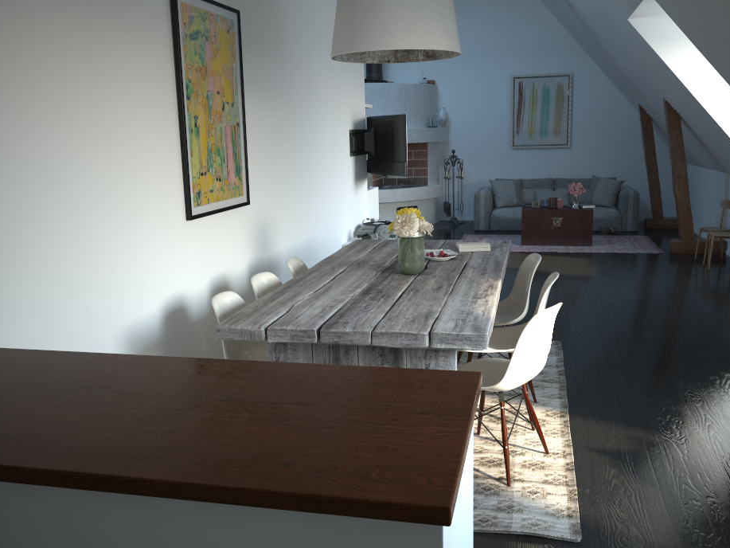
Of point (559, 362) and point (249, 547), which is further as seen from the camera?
point (559, 362)

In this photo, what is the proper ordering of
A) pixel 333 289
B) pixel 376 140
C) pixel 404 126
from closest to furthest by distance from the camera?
pixel 333 289 → pixel 404 126 → pixel 376 140

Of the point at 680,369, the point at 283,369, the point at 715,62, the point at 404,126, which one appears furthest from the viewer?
the point at 404,126

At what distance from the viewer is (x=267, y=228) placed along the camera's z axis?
4.89 m

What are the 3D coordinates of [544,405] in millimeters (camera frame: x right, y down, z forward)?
(1021, 746, 4021)

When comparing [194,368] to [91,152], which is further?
[91,152]

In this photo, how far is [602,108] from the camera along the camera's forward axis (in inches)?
449

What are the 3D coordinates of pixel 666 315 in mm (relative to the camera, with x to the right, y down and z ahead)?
(2502, 346, 5831)

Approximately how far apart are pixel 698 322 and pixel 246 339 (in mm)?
4133

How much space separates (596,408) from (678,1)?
3087mm

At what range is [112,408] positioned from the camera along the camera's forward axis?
1.73 metres

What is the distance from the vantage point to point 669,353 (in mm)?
4881

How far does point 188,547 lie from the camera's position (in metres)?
1.44

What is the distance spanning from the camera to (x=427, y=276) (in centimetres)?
382

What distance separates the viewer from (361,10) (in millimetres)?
3457

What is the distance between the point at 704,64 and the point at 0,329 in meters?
6.74

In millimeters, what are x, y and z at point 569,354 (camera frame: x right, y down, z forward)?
(1432, 560, 4930)

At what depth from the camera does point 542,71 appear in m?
11.5

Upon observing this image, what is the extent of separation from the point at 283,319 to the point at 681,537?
1.80 metres

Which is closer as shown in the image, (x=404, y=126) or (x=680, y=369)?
(x=680, y=369)

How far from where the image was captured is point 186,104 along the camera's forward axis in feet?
12.1

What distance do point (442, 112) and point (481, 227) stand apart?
2.22 metres

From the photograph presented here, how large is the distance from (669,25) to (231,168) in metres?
4.94
